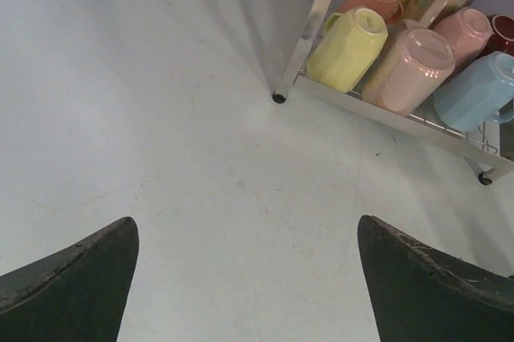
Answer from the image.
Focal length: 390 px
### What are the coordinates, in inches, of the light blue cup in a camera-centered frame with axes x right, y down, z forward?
(13.2, -5.0, 21.6)

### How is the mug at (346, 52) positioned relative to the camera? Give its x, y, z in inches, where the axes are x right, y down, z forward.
(5.2, -6.7, 20.6)

